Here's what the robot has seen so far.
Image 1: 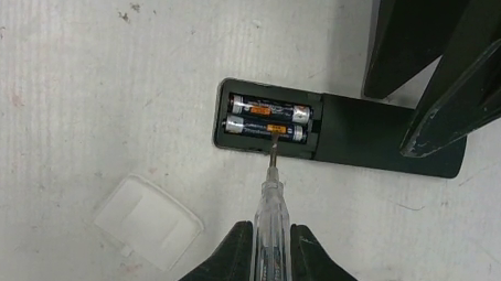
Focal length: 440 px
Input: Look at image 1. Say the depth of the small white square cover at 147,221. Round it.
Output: Roughly 23 cm.
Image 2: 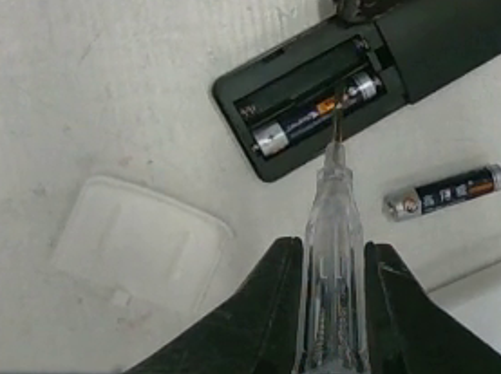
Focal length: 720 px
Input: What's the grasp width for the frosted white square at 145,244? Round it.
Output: Roughly 3 cm.
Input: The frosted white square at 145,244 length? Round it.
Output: Roughly 5 cm.
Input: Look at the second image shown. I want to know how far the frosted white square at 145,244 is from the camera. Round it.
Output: Roughly 23 cm.
